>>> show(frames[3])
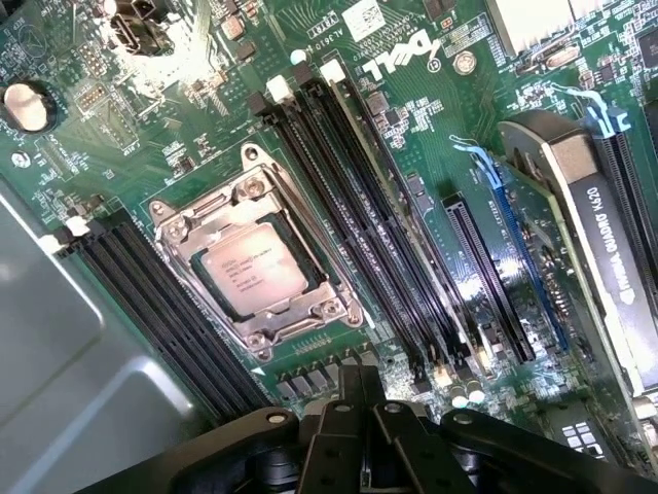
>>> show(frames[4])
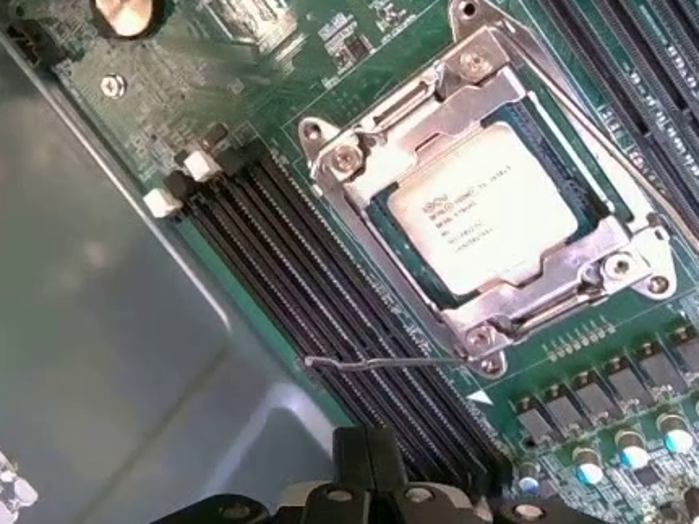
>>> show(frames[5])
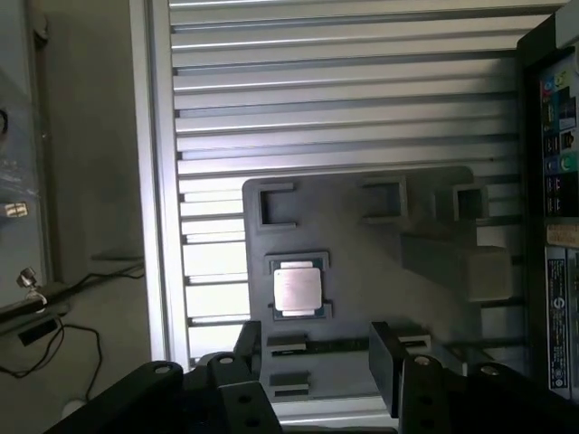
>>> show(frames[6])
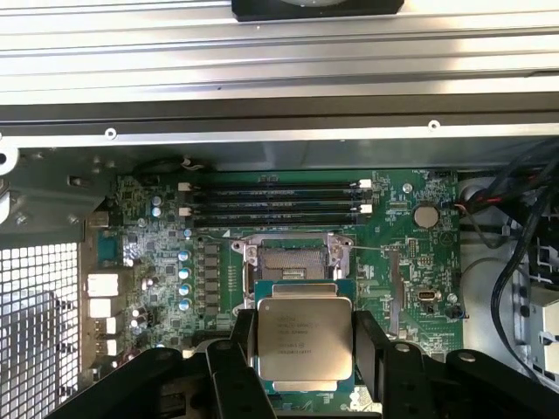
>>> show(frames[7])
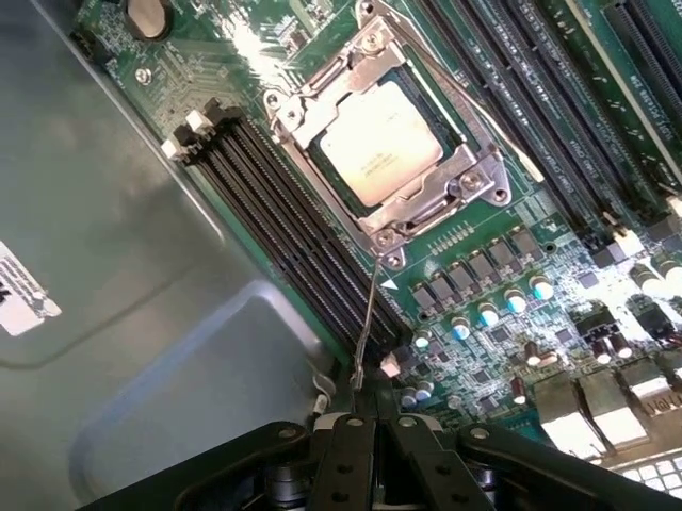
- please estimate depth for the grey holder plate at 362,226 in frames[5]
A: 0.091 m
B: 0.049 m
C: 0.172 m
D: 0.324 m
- D
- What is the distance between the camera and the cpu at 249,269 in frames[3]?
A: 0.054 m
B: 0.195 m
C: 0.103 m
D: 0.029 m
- B
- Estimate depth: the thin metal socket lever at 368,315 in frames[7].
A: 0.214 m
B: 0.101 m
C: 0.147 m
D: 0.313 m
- A
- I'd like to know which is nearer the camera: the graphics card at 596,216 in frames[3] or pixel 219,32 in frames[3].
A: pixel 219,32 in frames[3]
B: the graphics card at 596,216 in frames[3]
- B
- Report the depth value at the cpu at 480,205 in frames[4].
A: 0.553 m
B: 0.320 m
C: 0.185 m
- C
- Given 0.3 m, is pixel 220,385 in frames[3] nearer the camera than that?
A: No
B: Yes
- B
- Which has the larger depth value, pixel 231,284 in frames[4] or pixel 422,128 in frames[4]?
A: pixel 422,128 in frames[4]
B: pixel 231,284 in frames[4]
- B
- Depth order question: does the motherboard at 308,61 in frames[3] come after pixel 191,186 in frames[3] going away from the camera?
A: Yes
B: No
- B
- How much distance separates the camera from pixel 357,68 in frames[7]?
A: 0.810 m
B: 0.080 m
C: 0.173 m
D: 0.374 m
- C
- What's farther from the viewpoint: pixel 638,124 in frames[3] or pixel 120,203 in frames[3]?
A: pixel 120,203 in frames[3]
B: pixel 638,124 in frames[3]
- A
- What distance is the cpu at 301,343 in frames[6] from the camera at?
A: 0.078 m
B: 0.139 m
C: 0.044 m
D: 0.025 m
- B
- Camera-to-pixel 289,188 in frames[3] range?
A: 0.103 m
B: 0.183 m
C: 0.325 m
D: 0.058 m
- B
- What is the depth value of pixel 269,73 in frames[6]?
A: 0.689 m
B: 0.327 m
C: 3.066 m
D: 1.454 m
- B
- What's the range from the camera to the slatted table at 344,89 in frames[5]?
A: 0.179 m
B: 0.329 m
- B
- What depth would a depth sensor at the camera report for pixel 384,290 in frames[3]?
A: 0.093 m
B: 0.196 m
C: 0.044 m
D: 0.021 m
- B
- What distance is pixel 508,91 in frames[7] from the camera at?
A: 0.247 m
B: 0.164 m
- B
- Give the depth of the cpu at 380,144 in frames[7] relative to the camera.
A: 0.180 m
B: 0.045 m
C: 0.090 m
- A
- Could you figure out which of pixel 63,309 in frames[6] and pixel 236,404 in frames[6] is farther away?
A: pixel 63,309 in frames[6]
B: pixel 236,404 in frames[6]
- A
